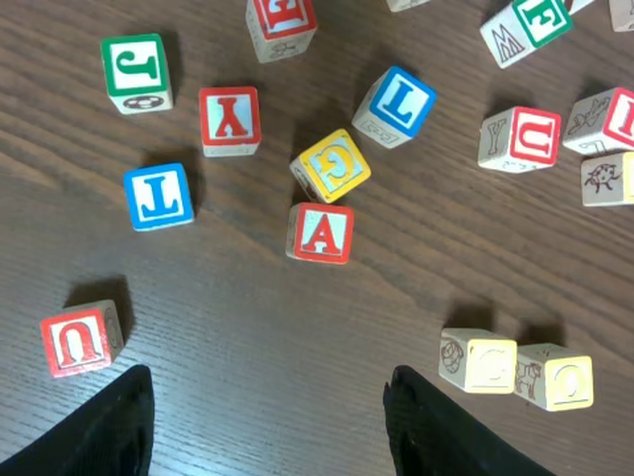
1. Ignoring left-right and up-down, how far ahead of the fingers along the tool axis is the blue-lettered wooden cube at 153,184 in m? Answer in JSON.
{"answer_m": 0.135}
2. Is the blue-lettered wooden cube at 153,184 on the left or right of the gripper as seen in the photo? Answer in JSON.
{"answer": "left"}
